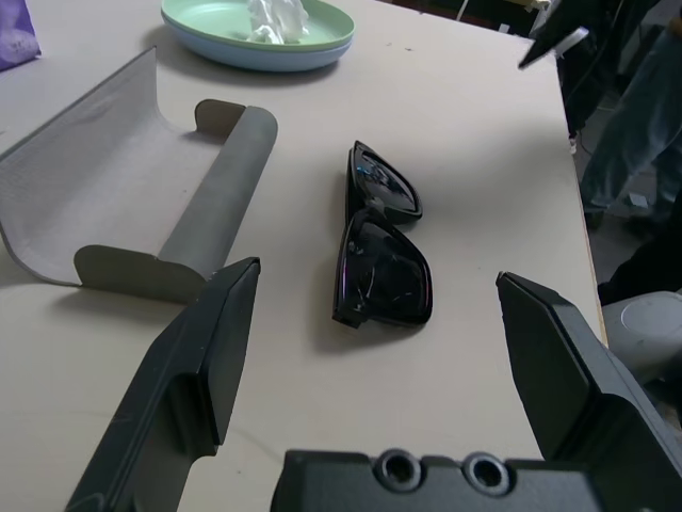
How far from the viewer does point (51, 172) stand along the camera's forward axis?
0.200 meters

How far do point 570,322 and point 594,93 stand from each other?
1.922 m

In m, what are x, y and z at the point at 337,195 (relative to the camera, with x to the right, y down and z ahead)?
(-0.002, -0.043, 0.286)

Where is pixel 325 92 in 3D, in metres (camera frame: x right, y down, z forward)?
(-0.013, -0.158, 0.399)

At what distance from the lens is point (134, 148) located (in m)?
0.277

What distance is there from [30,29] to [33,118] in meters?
0.103

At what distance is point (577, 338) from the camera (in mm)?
88

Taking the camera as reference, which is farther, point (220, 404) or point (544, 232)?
point (544, 232)

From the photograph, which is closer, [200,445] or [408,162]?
[200,445]

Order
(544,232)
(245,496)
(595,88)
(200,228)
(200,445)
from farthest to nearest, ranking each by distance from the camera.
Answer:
(595,88)
(544,232)
(200,228)
(245,496)
(200,445)

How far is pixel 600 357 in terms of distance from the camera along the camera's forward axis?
0.083 m

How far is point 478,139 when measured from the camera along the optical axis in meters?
0.382

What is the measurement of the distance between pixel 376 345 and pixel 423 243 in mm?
86

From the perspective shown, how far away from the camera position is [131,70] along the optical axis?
0.825 ft

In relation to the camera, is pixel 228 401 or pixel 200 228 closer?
pixel 228 401

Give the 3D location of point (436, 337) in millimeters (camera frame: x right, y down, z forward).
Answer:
(49, 40, 214)

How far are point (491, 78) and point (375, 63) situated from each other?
0.146 meters

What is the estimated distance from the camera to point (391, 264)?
22.4 centimetres

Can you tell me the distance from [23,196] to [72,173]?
0.123 feet

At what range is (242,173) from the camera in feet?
0.812

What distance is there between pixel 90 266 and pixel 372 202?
0.150 metres

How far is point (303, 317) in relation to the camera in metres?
0.210

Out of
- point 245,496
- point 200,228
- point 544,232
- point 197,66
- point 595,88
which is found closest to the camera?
point 245,496
